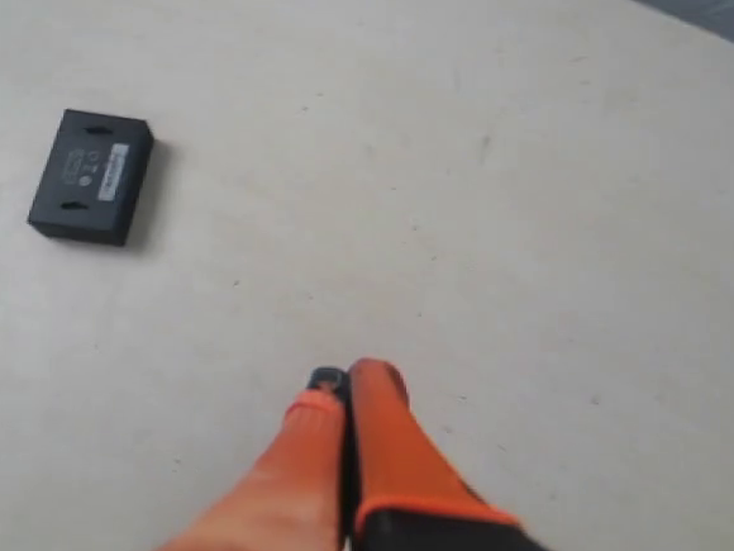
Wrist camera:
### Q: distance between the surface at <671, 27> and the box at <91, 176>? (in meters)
0.410 meters

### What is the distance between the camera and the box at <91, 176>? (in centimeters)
39.1 centimeters

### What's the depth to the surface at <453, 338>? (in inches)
14.9 inches

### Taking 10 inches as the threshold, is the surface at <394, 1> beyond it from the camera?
yes

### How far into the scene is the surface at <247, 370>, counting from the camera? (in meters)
0.372 meters

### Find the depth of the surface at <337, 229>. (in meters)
0.397 meters

